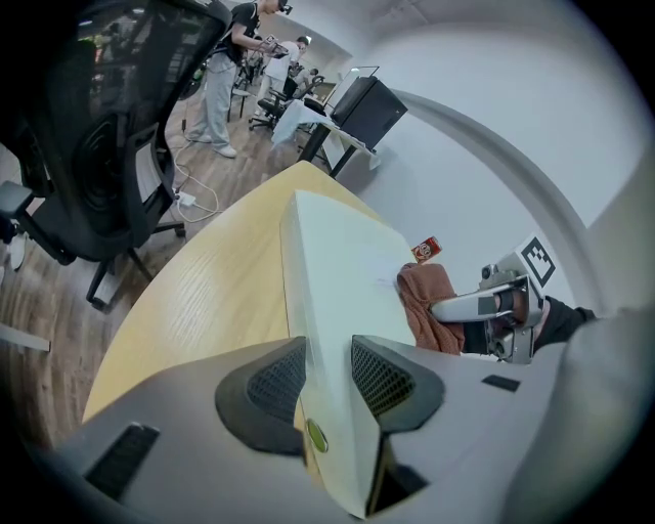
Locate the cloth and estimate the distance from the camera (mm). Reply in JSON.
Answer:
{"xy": [426, 303], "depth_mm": 160}

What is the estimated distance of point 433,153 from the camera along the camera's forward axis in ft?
3.186

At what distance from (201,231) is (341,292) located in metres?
0.161

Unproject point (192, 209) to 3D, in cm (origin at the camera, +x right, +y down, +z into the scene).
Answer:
(-91.7, -35.1, 81.4)

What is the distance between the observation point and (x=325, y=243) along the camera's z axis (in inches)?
6.02

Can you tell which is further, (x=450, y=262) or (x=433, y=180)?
(x=433, y=180)

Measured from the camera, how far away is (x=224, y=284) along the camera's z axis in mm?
129

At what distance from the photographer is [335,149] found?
7.662 feet

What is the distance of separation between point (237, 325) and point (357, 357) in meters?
0.103

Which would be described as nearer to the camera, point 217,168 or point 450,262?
point 450,262

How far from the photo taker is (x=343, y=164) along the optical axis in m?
1.570

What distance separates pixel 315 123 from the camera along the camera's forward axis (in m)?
0.940

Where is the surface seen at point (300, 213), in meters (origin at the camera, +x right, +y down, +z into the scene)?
(-0.029, -0.049, 0.153)

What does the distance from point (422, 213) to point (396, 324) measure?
1.151m

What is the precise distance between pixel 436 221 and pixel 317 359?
1166mm

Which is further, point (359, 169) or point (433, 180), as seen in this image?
point (359, 169)

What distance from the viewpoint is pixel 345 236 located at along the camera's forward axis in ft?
0.571

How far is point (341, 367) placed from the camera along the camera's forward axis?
0.109m
